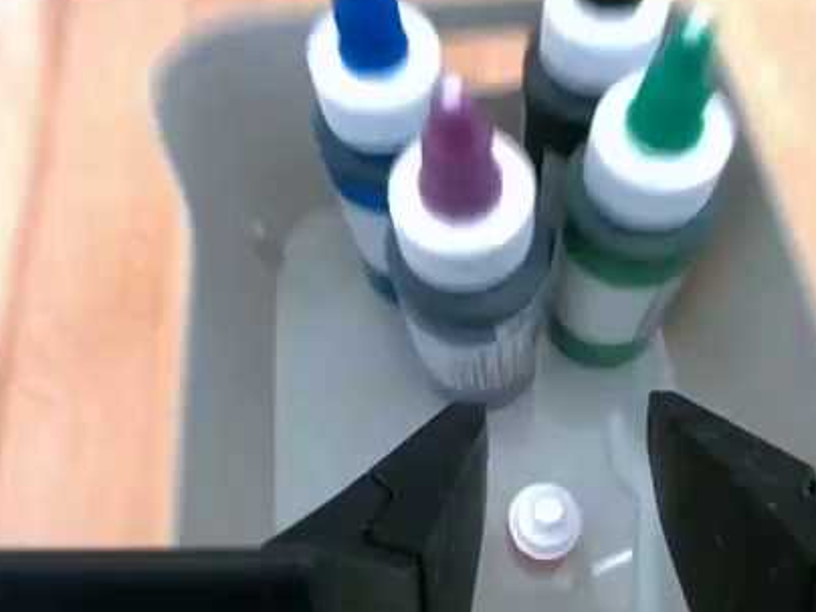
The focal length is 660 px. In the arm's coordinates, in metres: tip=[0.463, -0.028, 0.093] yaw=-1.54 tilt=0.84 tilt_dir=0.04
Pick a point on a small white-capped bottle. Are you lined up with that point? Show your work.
Small white-capped bottle: pixel (544, 524)
Going straight down, the gripper lands at: (548, 506)
Error right in the picture ≈ -0.001 m
Error up in the picture ≈ -0.005 m
Picture right, in the arm's axes = (cos(yaw), sin(yaw)) = (cos(-1.54), sin(-1.54)) = (0.031, -1.000)
Picture up, in the arm's axes = (-sin(yaw), cos(yaw)) = (1.000, 0.031)
Move = error right × picture right + error up × picture up = -0.001 × (0.031, -1.000) + (-0.005) × (1.000, 0.031) = (-0.005, 0.001) m
New position = tip + move = (0.463, -0.028) + (-0.005, 0.001) = (0.458, -0.027) m
Distance to move = √((-0.005)² + 0.001²) = 0.005 m
Lined up (within 0.02 m)? 0.005 < 0.02, so yes
